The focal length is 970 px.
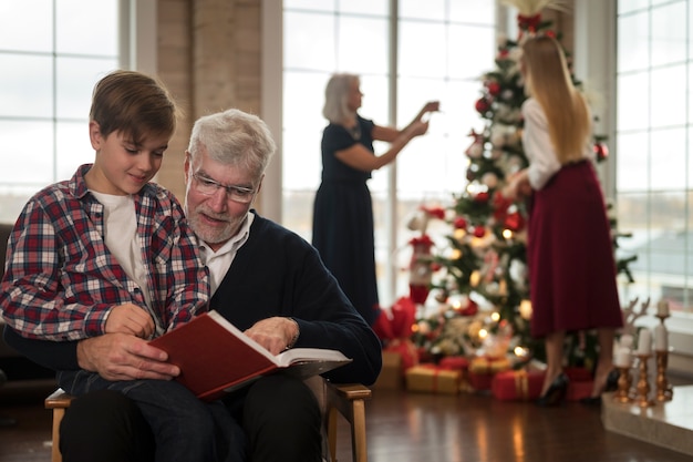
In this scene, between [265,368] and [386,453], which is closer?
[265,368]

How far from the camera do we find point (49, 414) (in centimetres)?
439

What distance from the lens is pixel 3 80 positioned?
18.2 ft

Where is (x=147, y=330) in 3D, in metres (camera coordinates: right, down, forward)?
(-0.41, 0.21, 2.01)

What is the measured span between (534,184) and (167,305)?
2814 mm

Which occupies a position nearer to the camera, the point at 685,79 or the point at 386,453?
the point at 386,453

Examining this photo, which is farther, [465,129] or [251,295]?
[465,129]

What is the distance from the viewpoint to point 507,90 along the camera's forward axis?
5.46 m

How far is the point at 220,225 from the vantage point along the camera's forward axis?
7.59 ft

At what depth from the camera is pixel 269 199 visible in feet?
19.3

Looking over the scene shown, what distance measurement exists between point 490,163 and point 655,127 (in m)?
1.33

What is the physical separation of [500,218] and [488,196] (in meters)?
0.18

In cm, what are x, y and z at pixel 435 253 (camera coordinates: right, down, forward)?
(57, 14, 621)

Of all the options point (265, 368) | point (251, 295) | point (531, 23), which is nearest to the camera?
point (265, 368)

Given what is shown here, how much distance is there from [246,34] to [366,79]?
0.92 metres

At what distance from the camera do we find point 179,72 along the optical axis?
224 inches

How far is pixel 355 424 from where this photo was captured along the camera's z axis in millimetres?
2086

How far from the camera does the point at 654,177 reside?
242 inches

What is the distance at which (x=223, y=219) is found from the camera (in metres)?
2.30

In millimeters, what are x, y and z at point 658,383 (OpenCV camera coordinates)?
(1381, 677, 4320)

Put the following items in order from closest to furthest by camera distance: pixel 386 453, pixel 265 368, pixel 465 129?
pixel 265 368
pixel 386 453
pixel 465 129

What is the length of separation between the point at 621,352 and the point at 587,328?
0.45 metres

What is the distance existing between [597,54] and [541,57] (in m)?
2.04
